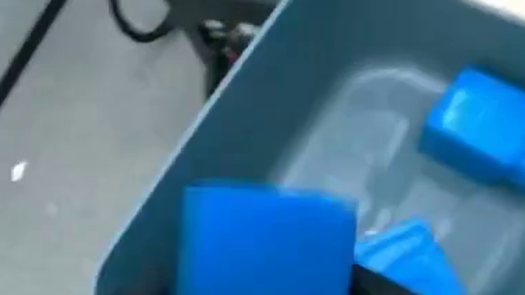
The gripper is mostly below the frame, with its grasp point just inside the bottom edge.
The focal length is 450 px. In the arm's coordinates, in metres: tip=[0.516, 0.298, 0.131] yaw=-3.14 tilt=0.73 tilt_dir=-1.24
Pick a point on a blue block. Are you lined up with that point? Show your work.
Blue block: at (265, 294)
Spot straight below the gripper: (254, 285)
Offset right in the image ~ 0.006 m
Offset up in the image ~ -0.005 m
Image right, in the arm's axes = (cos(yaw), sin(yaw)) = (cos(-3.14), sin(-3.14)) = (-1.000, -0.002)
Image up, in the arm's axes = (-sin(yaw), cos(yaw)) = (0.002, -1.000)
Move = offset right * image right + offset up * image up = 0.006 * (-1.000, -0.002) + (-0.005) * (0.002, -1.000) = (-0.006, 0.005) m
Target = tip + move = (0.516, 0.298) + (-0.006, 0.005) = (0.510, 0.303) m
Distance to move = sqrt((-0.006)**2 + 0.005**2) = 0.008 m
Lined up (within 0.02 m)? 0.008 < 0.02, so yes
